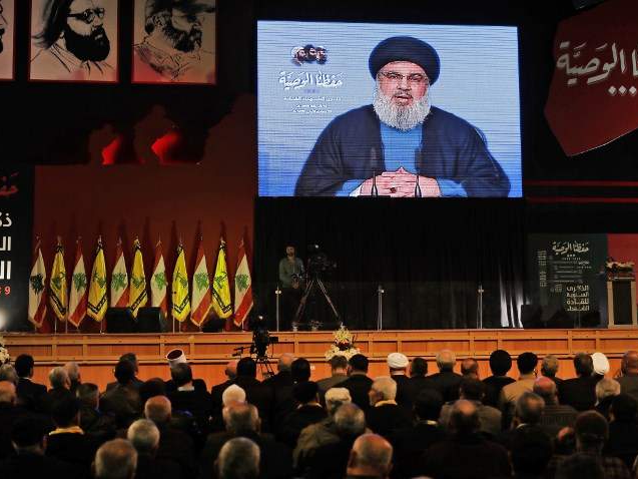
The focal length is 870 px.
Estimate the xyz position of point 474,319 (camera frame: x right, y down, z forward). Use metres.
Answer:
(2.36, 1.21, 13.36)

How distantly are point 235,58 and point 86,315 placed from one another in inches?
177

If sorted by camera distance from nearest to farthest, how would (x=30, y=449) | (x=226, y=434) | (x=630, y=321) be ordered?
(x=30, y=449), (x=226, y=434), (x=630, y=321)

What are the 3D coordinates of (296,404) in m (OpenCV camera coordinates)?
(-0.14, 1.07, 5.65)

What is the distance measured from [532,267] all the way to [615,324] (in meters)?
2.11

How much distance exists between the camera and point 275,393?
19.7 feet

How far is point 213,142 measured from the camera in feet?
43.2

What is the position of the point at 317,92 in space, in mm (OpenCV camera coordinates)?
(-16, -2225, 13261)

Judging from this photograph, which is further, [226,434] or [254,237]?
[254,237]

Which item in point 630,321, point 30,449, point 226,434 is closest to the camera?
point 30,449

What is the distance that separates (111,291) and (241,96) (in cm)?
353

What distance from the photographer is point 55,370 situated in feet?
18.9

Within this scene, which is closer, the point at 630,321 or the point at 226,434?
the point at 226,434

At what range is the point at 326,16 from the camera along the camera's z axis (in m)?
13.6

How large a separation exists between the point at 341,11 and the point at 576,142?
4.29 metres

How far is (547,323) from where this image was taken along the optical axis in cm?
1206

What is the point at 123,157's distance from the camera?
1308 cm

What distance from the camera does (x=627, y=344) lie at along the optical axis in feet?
36.5

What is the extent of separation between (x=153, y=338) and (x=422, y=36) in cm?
646

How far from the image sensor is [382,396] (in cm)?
506

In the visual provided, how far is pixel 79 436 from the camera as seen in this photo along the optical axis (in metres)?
4.08

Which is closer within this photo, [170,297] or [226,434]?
[226,434]

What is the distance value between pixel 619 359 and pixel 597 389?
20.4 feet
